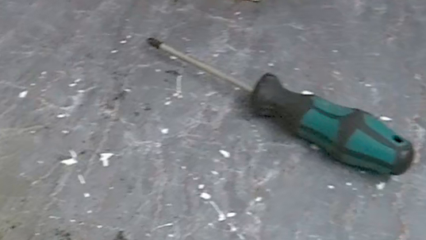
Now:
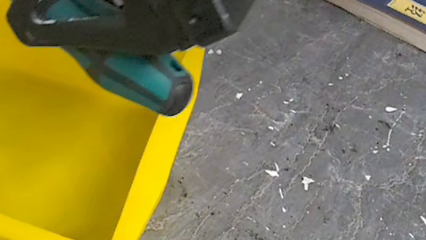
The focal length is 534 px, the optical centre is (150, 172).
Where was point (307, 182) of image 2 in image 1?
[106, 157]
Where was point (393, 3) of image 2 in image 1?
out of view
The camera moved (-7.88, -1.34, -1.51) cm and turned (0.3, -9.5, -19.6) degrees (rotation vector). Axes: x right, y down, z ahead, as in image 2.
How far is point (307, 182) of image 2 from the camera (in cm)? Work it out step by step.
Same point in image 1: (106, 157)
Lens distortion: small
Corrected for the turn = (106, 157) rotated by (-0.3, 9.5, 19.6) degrees = (200, 161)
Disparity in x = 200 − 307 = -107 px
Pixels from centre = 200 − 150 = 50 px
Depth = (focal length × move right − pixels from centre × move ahead) / disparity = (534 × (-7.88) − 50 × (-1.51)) / (-107) = (-4207.92 − (-75.5)) / (-107) = -4132.42 / (-107) = 38.6 cm
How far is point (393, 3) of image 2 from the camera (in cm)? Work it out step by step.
Same point in image 1: out of view, so can't triangulate
Depth by eye ≈ 50.8 cm
